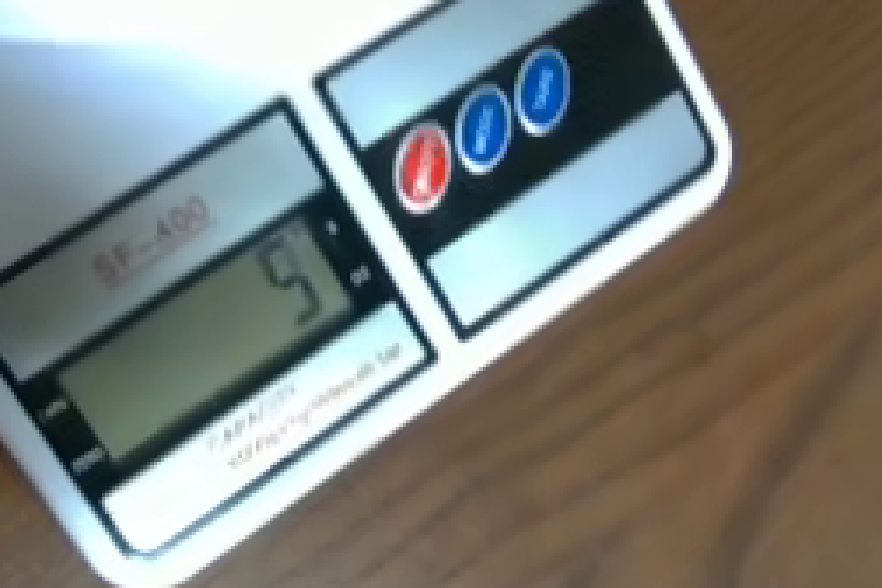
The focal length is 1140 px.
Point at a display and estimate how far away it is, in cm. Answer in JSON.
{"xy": [264, 306], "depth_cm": 20.3}
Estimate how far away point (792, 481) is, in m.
0.247
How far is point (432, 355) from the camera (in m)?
0.212
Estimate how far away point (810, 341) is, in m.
0.249
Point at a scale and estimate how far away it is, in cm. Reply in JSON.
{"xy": [250, 131], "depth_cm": 19.9}
